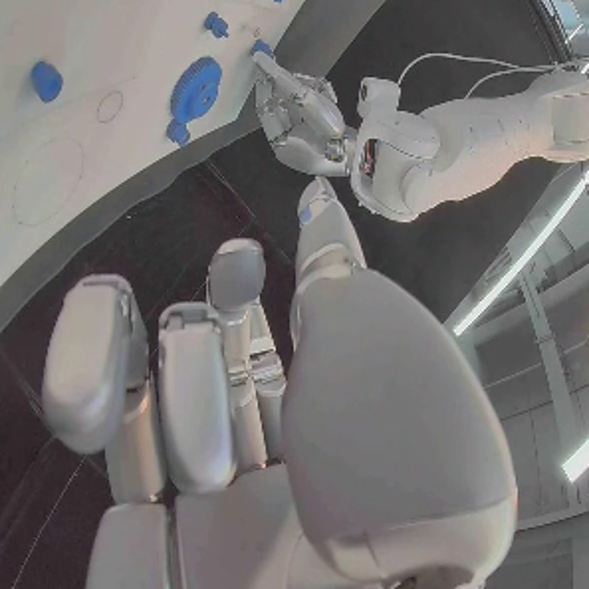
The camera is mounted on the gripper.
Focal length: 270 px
<question>How far is the surface at [524, 381] from where the picture was taken? (in feet) No need to be exact.</question>
<answer>The surface at [524, 381] is at a depth of 7 ft.</answer>
<question>Find the distance between the surface at [488, 373] and the camera. (in feet) No need to be exact.</question>
<answer>Along the camera's viewing axis, the surface at [488, 373] is 8 ft out.</answer>
<question>How far is the surface at [427, 256] from me, looking through this camera? (in feet) No need to be exact.</question>
<answer>The depth of the surface at [427, 256] is 4 ft.</answer>
<question>Identify whichever of the surface at [536, 401] and the surface at [361, 6] lies farther from the camera.</question>
<answer>When the surface at [536, 401] and the surface at [361, 6] are compared by camera distance, the farther is the surface at [536, 401].</answer>
<question>Tell me which of the surface at [508, 304] and the surface at [177, 30] sits nearer to the lens.</question>
<answer>From the camera's viewpoint, the closer of the surface at [508, 304] and the surface at [177, 30] is the surface at [177, 30].</answer>
